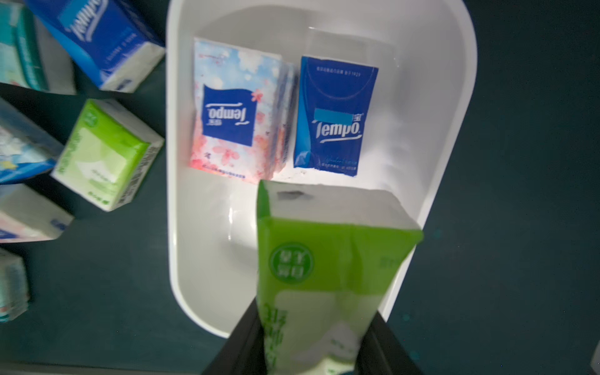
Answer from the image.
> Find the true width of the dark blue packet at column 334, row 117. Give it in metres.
0.045 metres
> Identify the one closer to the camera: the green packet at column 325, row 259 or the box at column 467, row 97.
the green packet
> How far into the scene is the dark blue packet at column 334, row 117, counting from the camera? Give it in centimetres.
14.0 centimetres
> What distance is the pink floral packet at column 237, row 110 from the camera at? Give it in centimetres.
13.0 centimetres
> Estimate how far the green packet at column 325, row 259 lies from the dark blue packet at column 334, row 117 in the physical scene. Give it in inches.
4.2 inches
